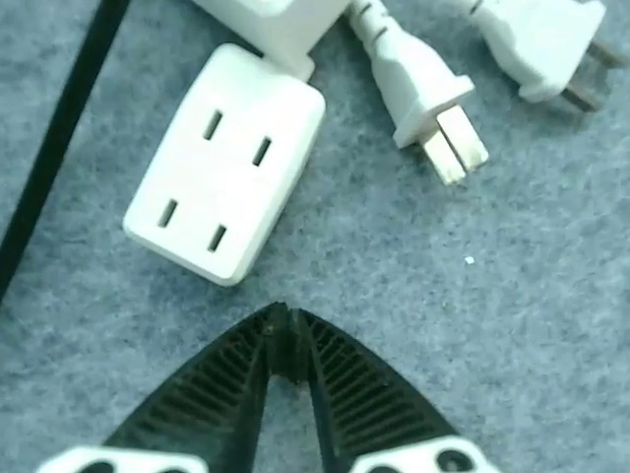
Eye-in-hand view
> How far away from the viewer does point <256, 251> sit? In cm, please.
10.5 centimetres, roughly.
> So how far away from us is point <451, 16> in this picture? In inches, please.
Around 4.7 inches.
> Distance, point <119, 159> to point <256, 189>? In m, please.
My estimate is 0.044 metres.
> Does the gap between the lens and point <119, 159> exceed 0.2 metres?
no
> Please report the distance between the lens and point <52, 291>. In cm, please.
The camera is 12.0 centimetres from point <52, 291>.
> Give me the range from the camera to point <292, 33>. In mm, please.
I'd estimate 94 millimetres.
